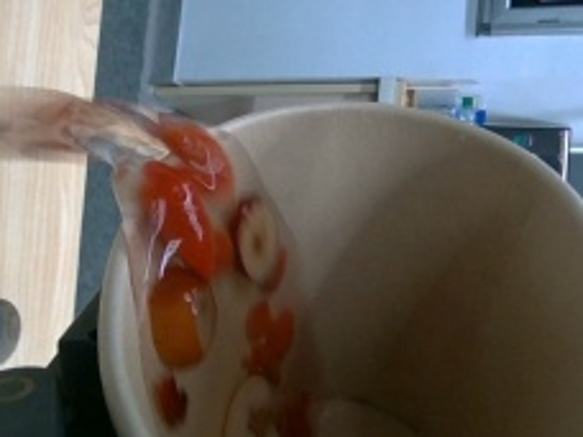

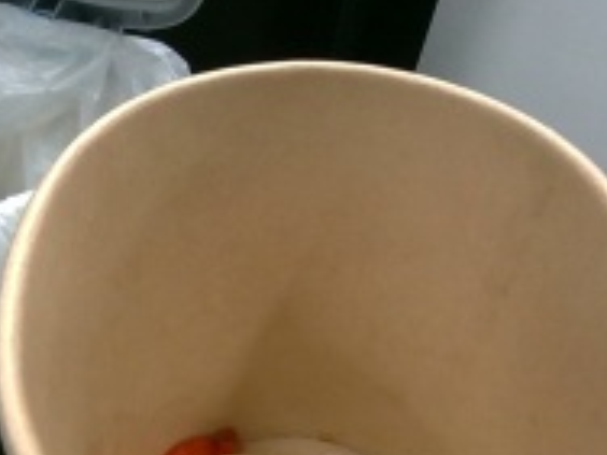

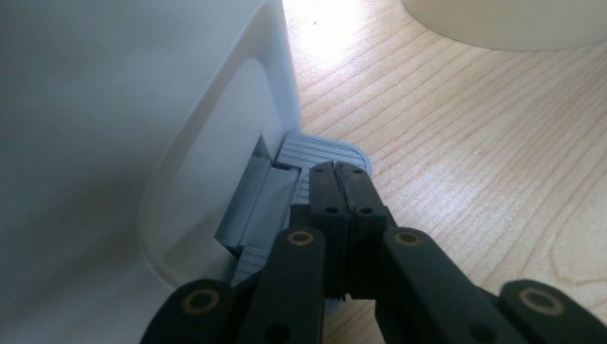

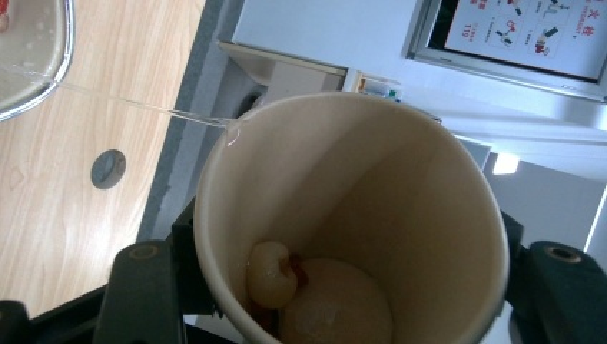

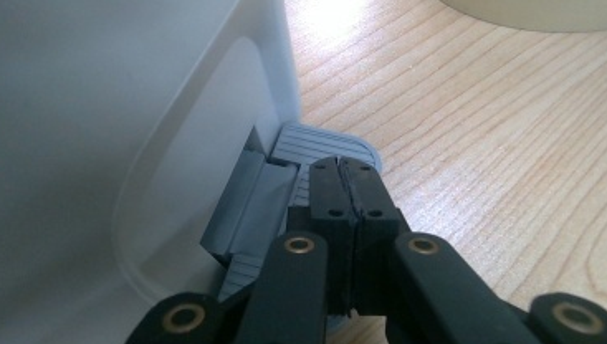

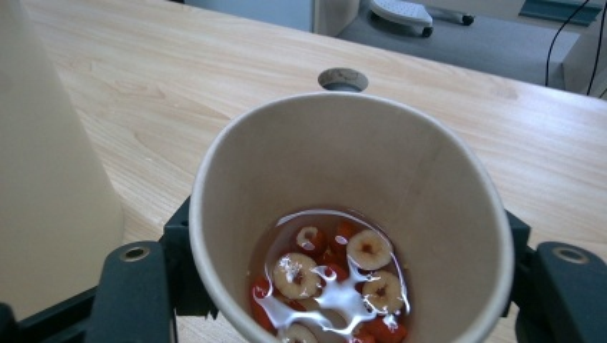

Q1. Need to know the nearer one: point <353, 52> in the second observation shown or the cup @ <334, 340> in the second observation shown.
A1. The cup @ <334, 340> in the second observation shown.

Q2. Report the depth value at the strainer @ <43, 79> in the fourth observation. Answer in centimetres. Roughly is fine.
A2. About 15 centimeters.

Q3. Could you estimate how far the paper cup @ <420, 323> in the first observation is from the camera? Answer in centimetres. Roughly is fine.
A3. About 13 centimeters.

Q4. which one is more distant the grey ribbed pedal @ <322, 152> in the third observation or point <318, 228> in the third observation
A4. The grey ribbed pedal @ <322, 152> in the third observation.

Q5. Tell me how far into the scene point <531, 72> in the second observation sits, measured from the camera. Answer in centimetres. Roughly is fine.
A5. About 157 centimeters.

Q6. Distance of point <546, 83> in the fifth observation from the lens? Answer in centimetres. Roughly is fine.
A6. About 15 centimeters.

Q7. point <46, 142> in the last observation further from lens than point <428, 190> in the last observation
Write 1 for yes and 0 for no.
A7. 1

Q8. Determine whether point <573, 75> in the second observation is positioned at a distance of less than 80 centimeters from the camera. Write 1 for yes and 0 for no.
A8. 0

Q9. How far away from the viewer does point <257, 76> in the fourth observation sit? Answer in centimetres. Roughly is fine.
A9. About 193 centimeters.

